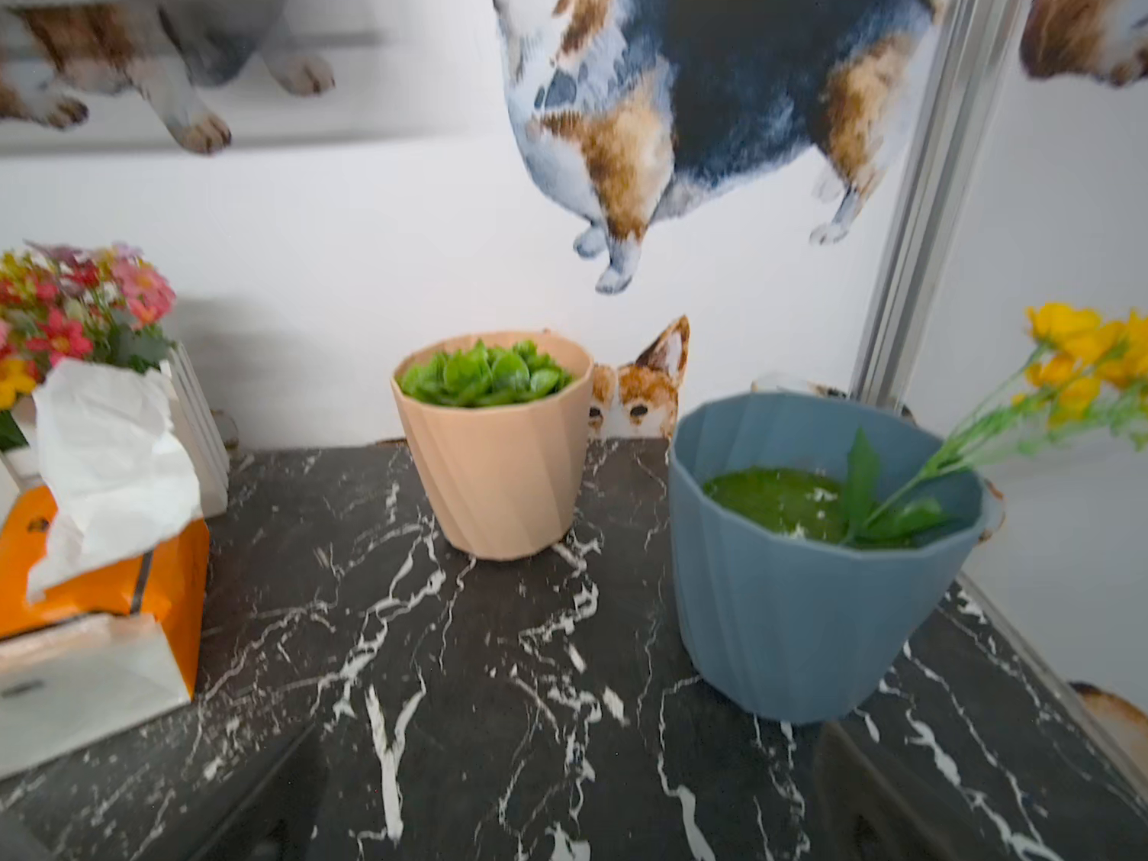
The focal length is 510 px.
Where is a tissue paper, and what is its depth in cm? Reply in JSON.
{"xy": [117, 473], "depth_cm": 27.8}
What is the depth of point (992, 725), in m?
0.265
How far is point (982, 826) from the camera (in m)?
0.228
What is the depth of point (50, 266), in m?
0.366
